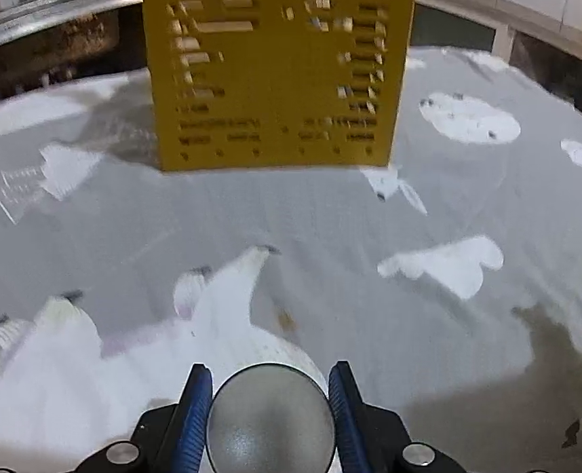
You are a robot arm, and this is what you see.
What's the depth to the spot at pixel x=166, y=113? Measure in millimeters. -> Approximately 235 mm.
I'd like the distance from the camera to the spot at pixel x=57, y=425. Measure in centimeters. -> I'd estimate 13.3 cm.
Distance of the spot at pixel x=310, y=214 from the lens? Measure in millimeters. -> Maybe 234 mm.
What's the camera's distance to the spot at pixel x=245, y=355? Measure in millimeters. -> It's roughly 164 mm from the lens.
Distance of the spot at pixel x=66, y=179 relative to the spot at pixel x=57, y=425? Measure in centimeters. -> Around 17.3 cm, point to point.
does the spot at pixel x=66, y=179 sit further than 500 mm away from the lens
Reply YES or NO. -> NO
